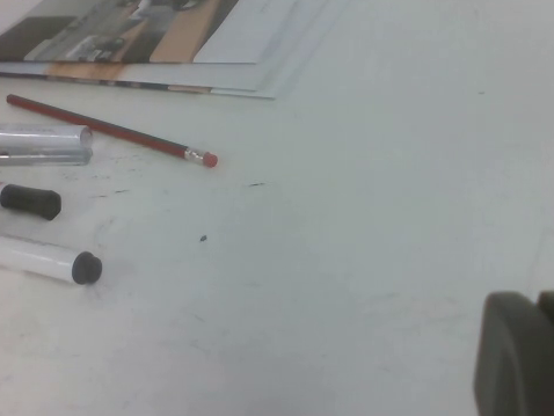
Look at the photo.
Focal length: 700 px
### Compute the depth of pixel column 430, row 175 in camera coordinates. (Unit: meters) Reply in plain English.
It's roughly 0.358 m from the lens.

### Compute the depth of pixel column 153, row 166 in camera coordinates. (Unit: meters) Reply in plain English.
It's roughly 0.400 m from the lens.

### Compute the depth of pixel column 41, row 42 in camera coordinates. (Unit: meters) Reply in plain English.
It's roughly 0.536 m from the lens.

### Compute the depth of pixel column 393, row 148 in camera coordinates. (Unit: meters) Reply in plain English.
It's roughly 0.381 m from the lens.

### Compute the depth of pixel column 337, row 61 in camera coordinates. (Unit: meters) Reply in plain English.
It's roughly 0.457 m from the lens.

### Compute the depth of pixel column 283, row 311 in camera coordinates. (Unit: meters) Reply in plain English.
It's roughly 0.302 m from the lens.

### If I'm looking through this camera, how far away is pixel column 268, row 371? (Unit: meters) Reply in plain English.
Maybe 0.279 m.

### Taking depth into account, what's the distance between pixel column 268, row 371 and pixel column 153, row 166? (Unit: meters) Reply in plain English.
I get 0.165 m.

